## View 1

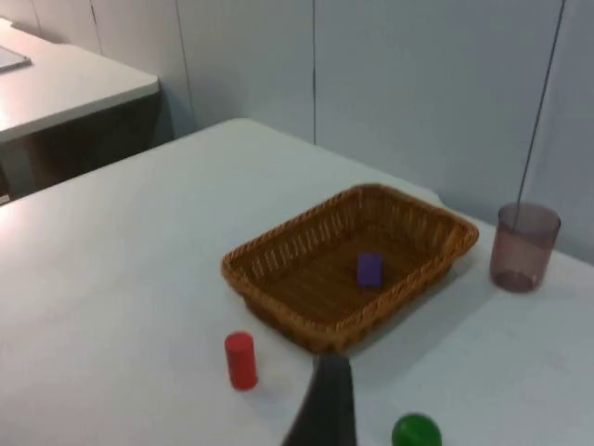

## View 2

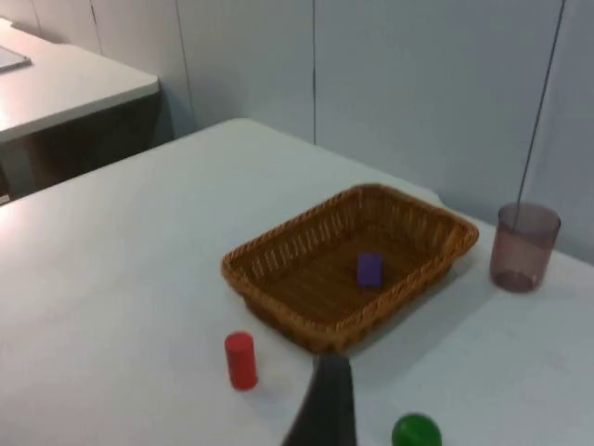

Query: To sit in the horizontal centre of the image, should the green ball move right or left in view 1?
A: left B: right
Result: A
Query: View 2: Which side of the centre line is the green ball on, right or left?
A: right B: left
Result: A
